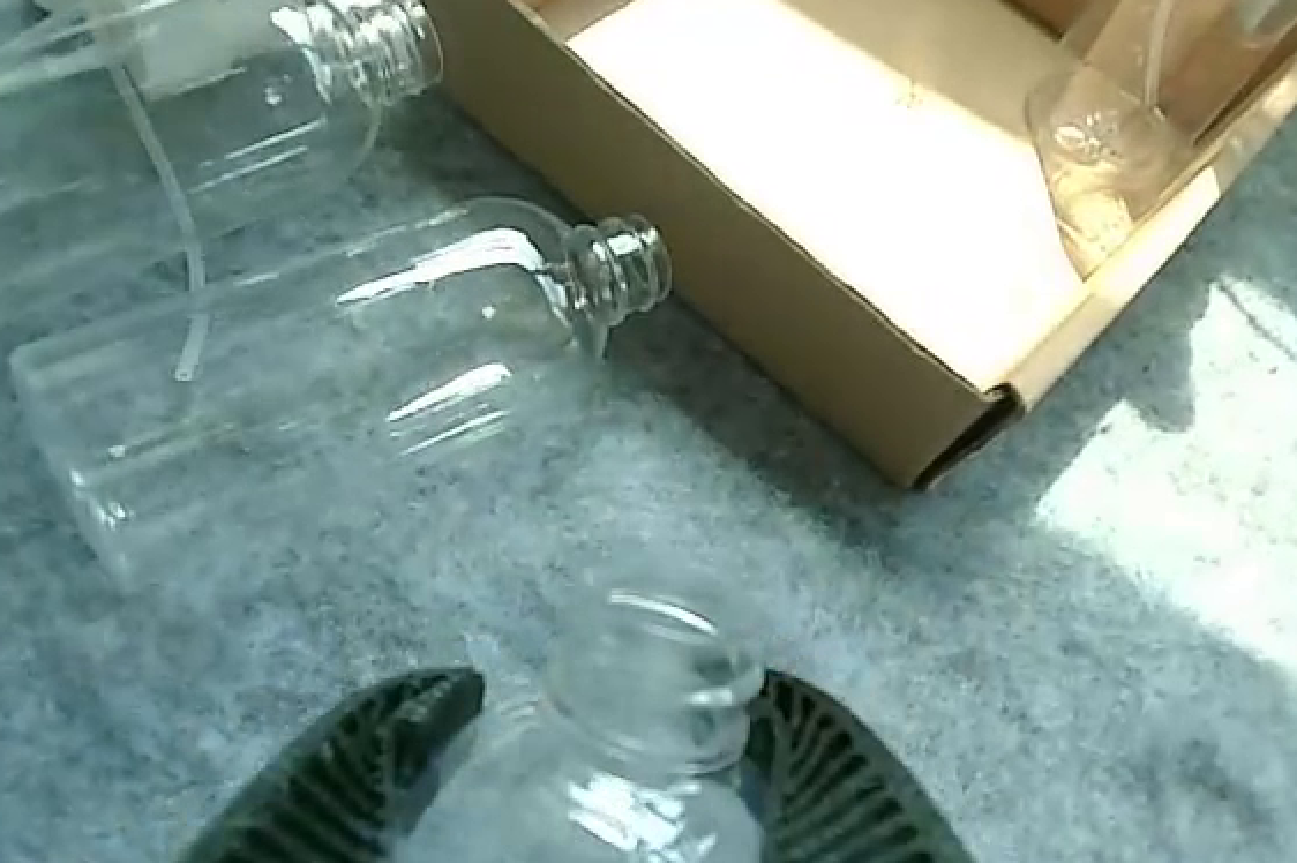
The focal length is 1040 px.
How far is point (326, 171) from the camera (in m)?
0.225
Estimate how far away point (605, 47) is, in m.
0.254
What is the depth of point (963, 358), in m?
0.230
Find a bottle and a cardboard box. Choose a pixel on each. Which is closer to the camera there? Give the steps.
Bottle: pixel (414, 342), depth ~ 21.0 cm
Cardboard box: pixel (799, 93), depth ~ 25.9 cm
Comparison: 21.0 < 25.9
Answer: bottle
